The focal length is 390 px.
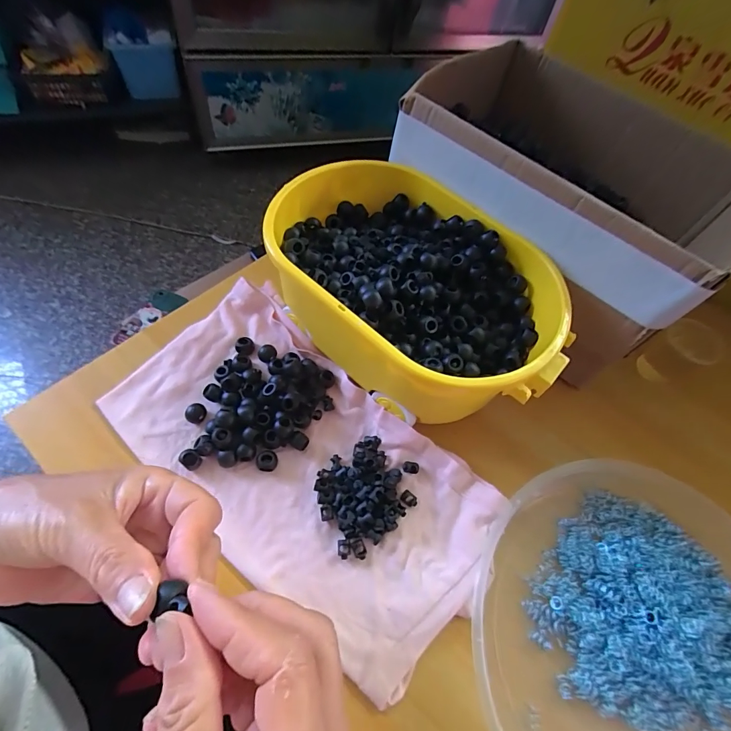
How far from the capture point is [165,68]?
1211 mm

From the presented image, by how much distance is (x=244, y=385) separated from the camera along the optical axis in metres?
0.312

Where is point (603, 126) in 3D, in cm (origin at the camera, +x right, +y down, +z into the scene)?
(26.2, -26.3, 43.1)

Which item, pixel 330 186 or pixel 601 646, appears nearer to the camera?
pixel 601 646

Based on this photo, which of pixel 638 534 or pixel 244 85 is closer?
pixel 638 534

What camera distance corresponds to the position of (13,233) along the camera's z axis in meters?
1.087

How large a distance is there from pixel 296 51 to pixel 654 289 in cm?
136.5

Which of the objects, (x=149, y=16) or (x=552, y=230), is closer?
(x=552, y=230)

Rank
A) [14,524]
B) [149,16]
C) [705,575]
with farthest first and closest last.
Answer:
[149,16] → [705,575] → [14,524]

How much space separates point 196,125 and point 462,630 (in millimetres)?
1552

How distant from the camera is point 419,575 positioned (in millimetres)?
269

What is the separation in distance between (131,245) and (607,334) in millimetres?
1226

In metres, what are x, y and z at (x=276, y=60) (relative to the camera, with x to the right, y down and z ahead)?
(-0.267, -0.916, 1.178)

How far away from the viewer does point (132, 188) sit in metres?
1.257

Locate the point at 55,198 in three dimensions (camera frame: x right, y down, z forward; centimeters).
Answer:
(-96.7, -52.0, 122.2)

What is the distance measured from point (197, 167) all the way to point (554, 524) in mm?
1468

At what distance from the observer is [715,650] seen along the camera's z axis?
253 millimetres

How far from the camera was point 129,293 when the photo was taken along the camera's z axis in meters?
1.025

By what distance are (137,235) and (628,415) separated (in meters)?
1.286

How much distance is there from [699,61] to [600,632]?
52.1 centimetres

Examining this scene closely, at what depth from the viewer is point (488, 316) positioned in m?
0.316

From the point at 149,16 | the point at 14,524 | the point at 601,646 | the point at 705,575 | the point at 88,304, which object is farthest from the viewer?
the point at 149,16

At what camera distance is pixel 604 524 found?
0.966ft
